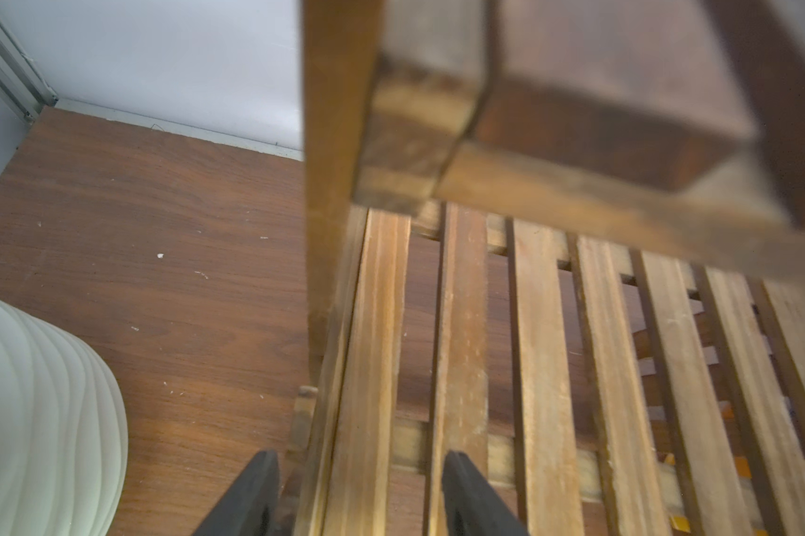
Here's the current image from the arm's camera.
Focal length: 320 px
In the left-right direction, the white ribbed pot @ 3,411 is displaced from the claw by thirteen centimetres left.
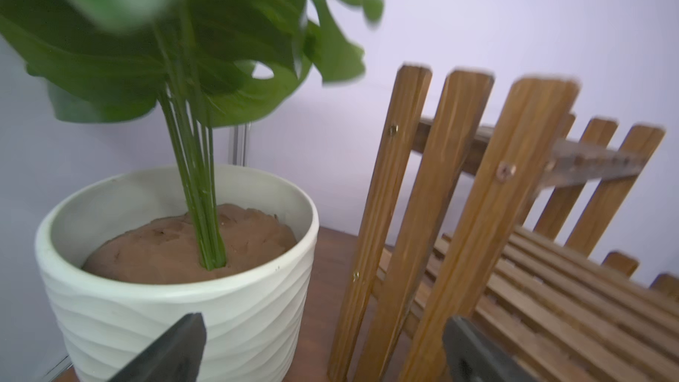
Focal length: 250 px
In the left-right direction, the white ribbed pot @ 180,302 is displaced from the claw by eight centimetres left.
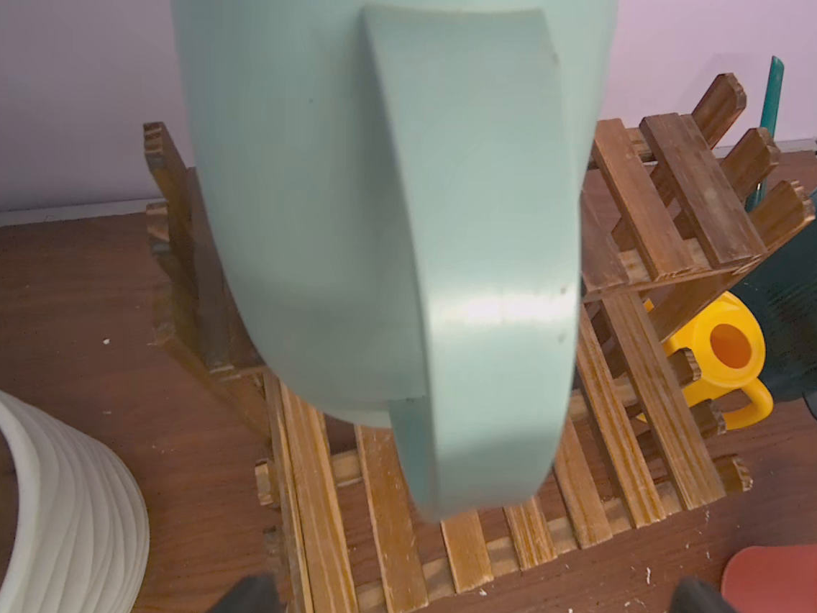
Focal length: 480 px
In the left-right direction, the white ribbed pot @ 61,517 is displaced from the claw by twenty-three centimetres left.
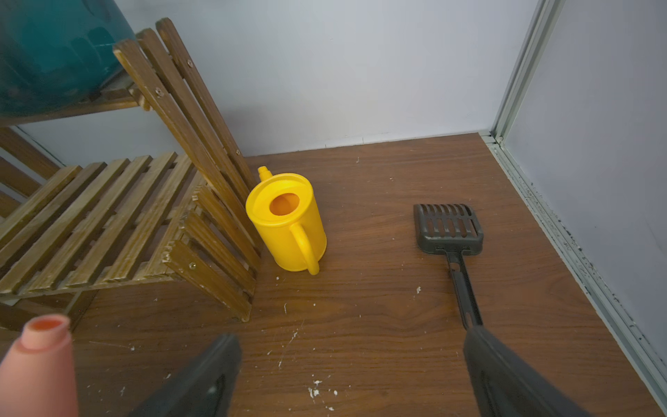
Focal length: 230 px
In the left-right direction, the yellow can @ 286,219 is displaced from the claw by eight centimetres left.
